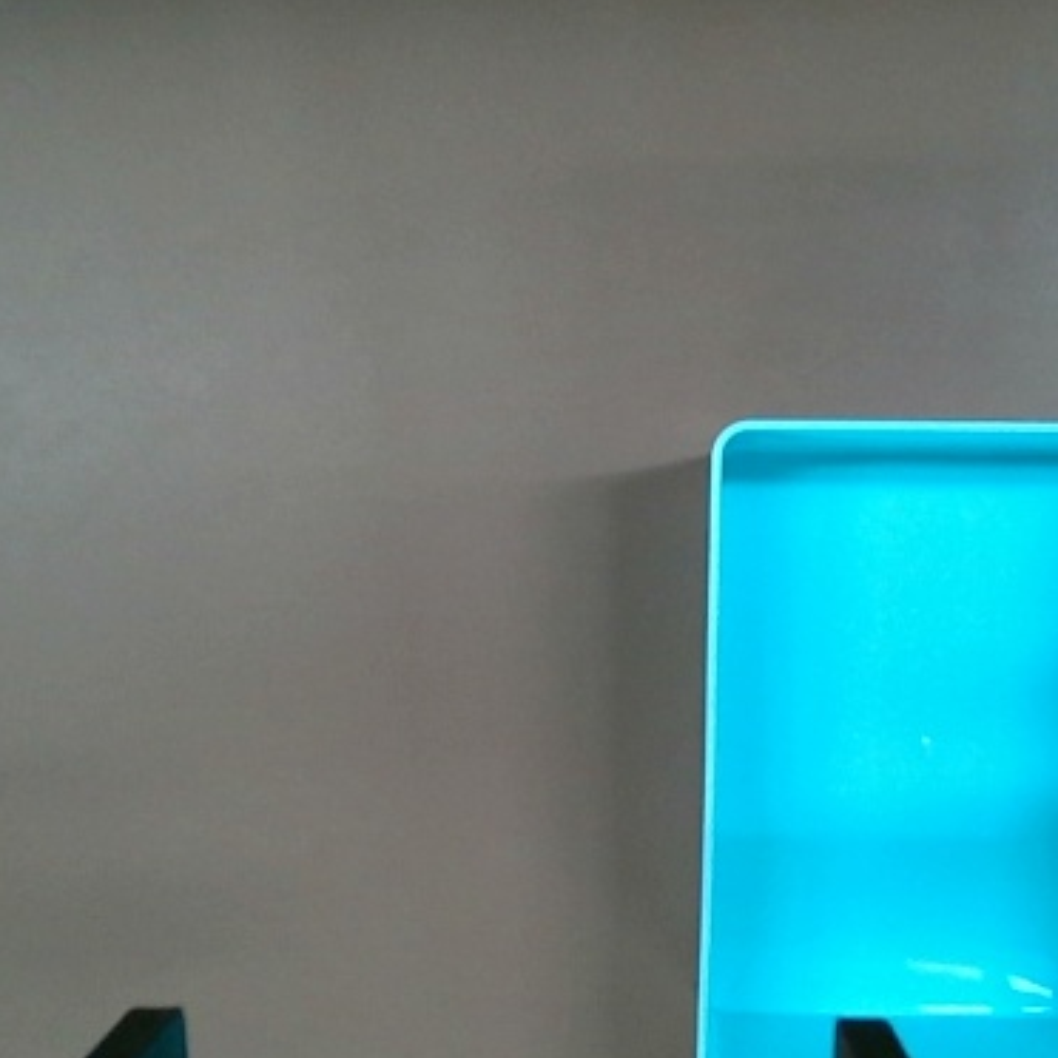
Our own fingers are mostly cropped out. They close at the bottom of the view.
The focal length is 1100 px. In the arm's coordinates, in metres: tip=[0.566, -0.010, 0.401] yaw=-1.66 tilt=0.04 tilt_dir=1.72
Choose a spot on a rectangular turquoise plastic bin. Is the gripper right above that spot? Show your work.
Rectangular turquoise plastic bin: at (994, 638)
Where the gripper would land: (596, 653)
Error right in the picture: about 0.201 m
Error up in the picture: about 0.007 m
Picture right, in the arm's axes = (cos(yaw), sin(yaw)) = (cos(-1.66), sin(-1.66)) = (-0.089, -0.996)
Picture up, in the arm's axes = (-sin(yaw), cos(yaw)) = (0.996, -0.089)
Move = error right * picture right + error up * picture up = 0.201 * (-0.089, -0.996) + 0.007 * (0.996, -0.089) = (-0.011, -0.201) m
Target = tip + move = (0.566, -0.010) + (-0.011, -0.201) = (0.555, -0.211) m
Length of the move = sqrt((-0.011)^2 + (-0.201)^2) = 0.201 m
Lined up (within 0.02 m)? 0.201 >= 0.02, so no
